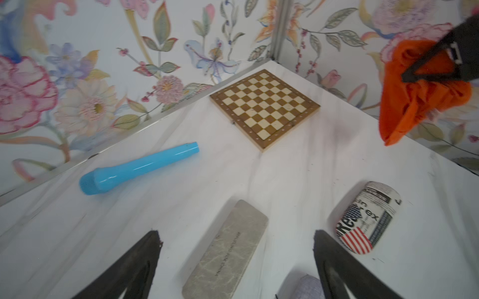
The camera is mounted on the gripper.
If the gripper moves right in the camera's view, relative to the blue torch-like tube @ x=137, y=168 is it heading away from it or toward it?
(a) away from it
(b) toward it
a
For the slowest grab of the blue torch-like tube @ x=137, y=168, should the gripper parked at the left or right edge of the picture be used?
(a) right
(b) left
a
